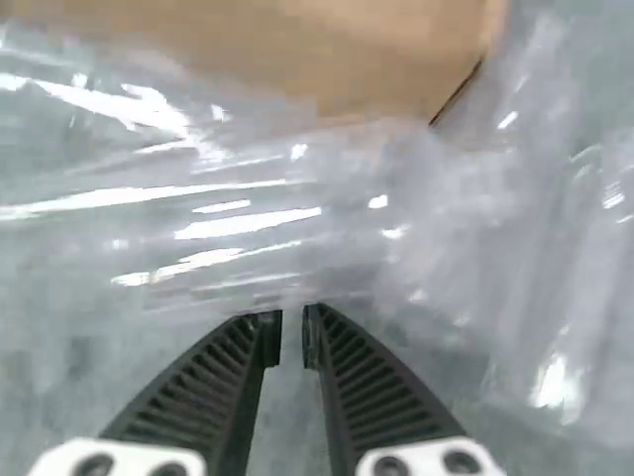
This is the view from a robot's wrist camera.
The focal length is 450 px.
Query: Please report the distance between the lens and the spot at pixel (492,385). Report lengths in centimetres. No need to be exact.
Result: 15 centimetres.
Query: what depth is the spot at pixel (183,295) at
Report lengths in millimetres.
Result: 135 millimetres.
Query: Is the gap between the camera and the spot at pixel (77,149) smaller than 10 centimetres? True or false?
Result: False.
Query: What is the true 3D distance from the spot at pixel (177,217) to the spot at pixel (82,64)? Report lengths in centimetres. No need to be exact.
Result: 7 centimetres.
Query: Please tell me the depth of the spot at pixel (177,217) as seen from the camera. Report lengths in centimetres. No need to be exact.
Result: 14 centimetres.
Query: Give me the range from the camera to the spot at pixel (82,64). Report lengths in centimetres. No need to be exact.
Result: 15 centimetres.
